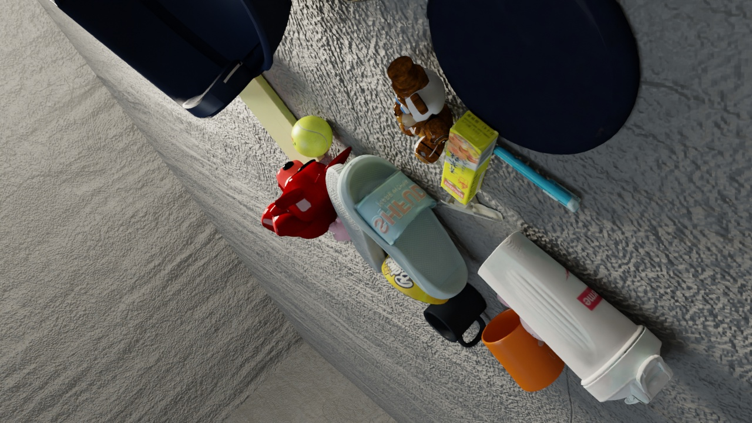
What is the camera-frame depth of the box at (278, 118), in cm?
98.4
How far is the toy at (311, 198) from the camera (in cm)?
91.5
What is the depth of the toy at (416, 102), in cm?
56.3
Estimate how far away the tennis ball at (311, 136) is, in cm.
84.8
